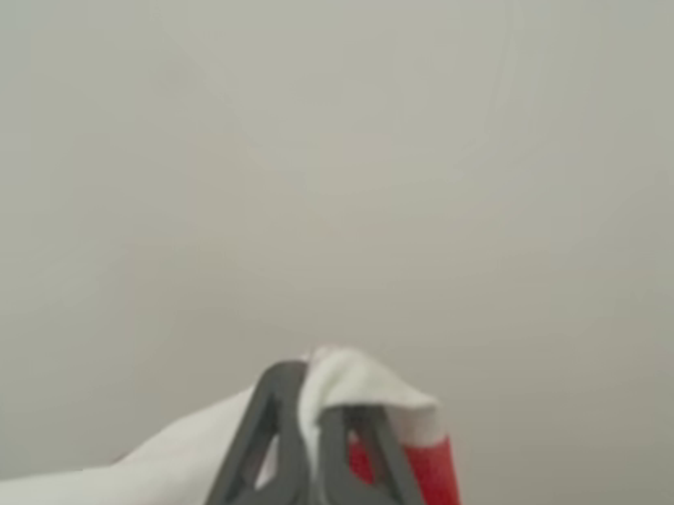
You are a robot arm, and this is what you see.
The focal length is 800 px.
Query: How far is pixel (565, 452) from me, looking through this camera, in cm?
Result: The camera is 42.0 cm from pixel (565, 452).
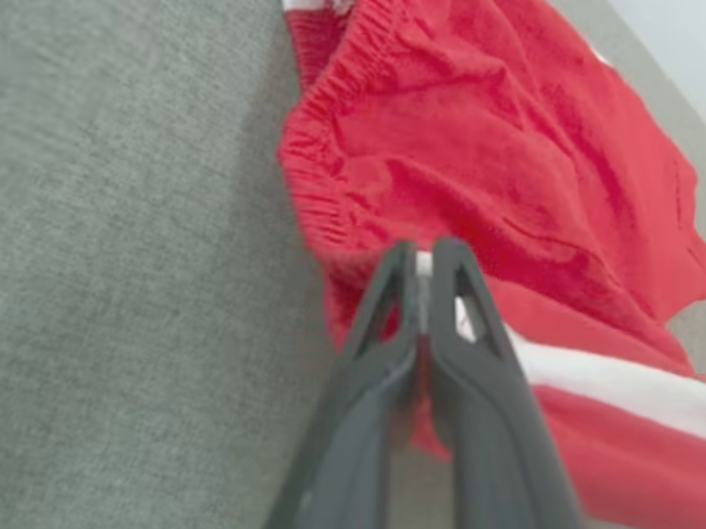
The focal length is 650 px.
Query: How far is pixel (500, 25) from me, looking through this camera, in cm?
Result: The camera is 25.5 cm from pixel (500, 25).
